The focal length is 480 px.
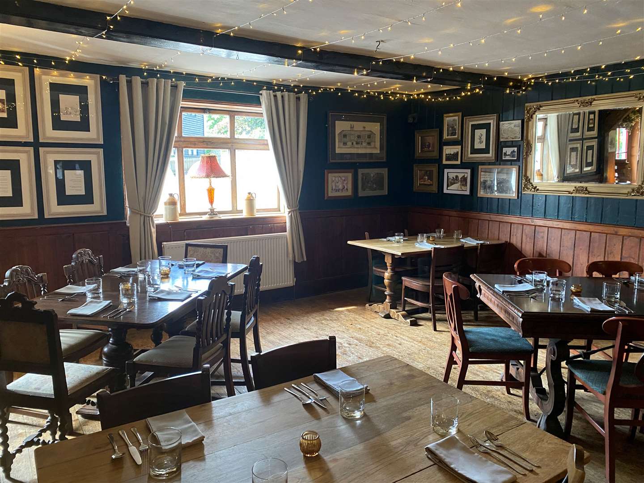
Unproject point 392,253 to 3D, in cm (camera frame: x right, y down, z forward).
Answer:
(78, 14, 535)

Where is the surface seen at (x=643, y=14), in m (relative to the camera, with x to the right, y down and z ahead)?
(2.20, -1.55, 3.31)

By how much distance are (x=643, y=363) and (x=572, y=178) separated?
325 cm

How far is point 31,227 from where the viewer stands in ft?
15.2

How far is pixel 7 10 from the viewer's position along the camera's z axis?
297 centimetres

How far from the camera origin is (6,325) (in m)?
2.57

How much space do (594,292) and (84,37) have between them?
4.30 m

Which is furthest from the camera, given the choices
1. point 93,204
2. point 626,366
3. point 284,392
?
point 93,204

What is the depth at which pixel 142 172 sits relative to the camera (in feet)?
16.6

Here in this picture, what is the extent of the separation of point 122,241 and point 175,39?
7.82 ft

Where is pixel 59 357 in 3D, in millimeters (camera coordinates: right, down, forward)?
(-1375, 606, 2541)

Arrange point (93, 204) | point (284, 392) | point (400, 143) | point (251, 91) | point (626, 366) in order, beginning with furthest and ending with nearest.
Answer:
point (400, 143), point (251, 91), point (93, 204), point (626, 366), point (284, 392)

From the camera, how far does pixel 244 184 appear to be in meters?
6.17

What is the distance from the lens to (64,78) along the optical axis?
4.66 meters

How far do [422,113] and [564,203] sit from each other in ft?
8.16

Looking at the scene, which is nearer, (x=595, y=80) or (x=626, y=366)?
(x=626, y=366)

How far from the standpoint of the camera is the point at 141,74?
5066 millimetres

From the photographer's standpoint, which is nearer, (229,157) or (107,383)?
(107,383)

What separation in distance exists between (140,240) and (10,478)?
9.10 feet

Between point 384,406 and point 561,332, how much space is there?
5.31 feet

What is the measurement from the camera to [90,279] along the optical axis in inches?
137

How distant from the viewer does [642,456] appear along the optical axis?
2.86 m
